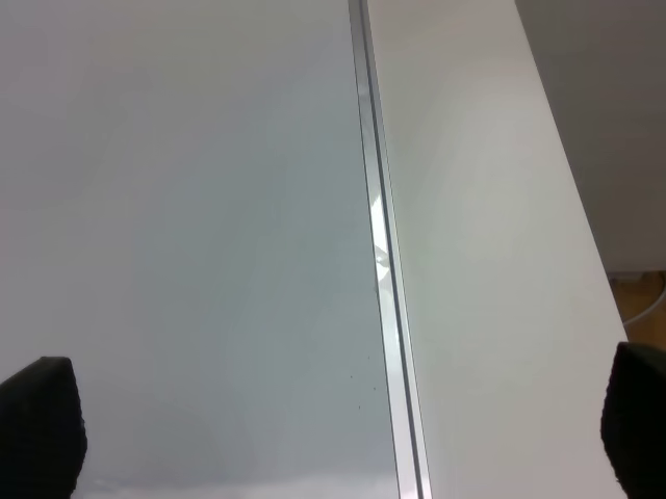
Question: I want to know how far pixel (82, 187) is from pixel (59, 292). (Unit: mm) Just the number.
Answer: 90

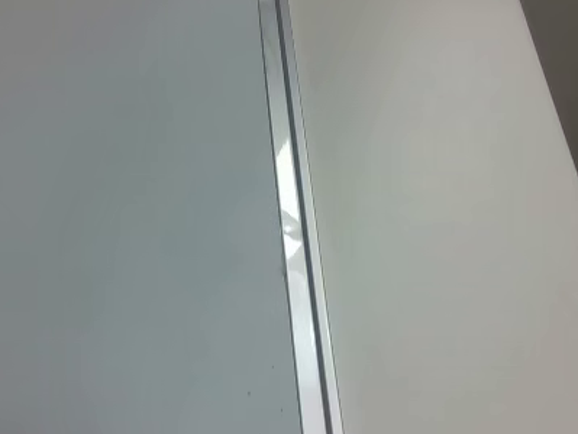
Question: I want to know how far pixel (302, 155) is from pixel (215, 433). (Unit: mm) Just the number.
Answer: 164

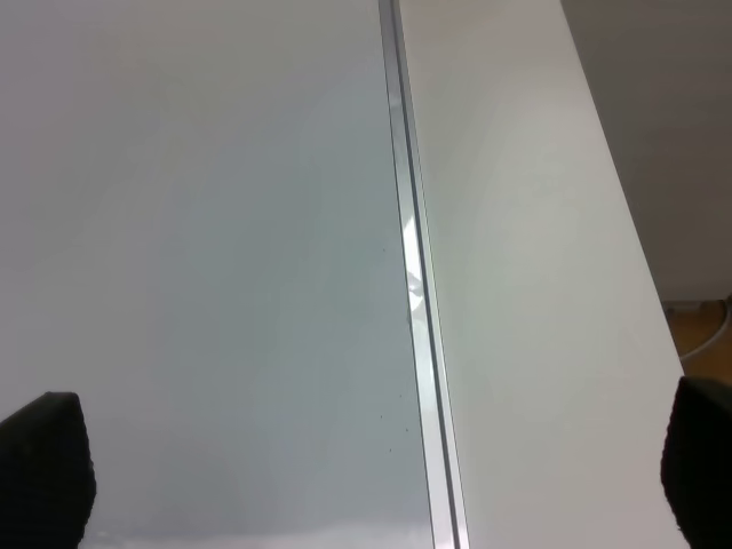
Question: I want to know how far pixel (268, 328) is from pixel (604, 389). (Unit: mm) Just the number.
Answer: 201

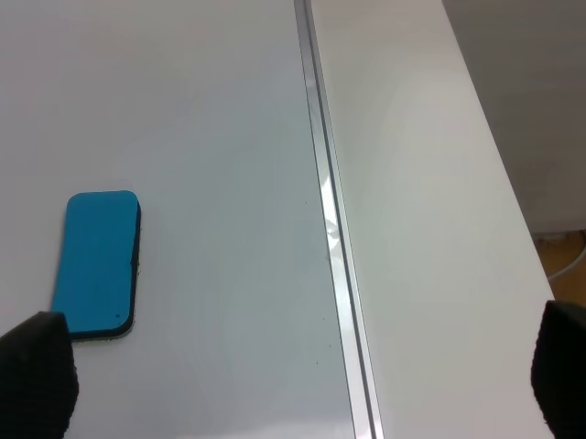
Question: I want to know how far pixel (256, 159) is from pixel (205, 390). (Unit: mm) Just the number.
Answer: 205

